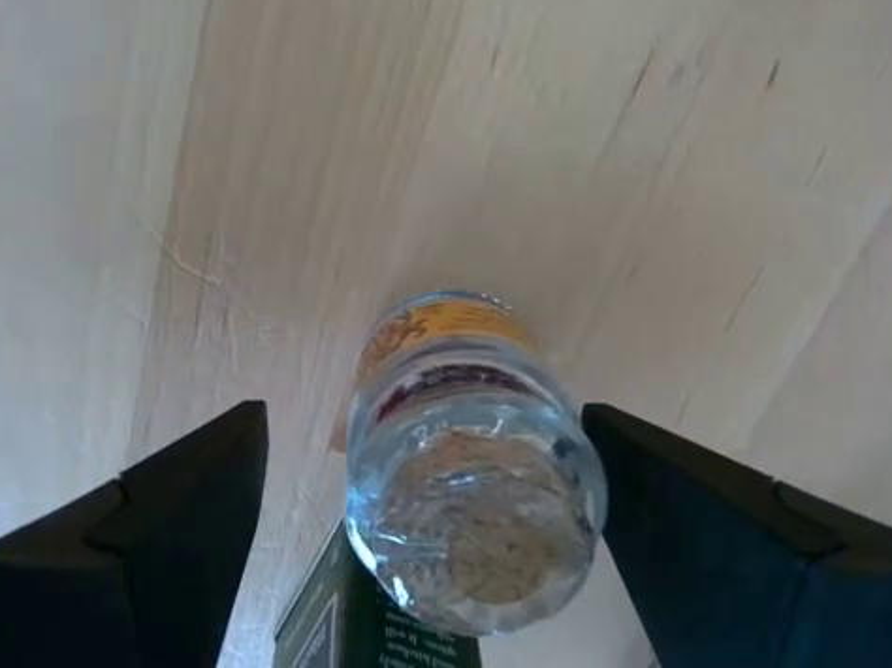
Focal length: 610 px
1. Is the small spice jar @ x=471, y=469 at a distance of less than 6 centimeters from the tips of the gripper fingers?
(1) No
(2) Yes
(2) Yes
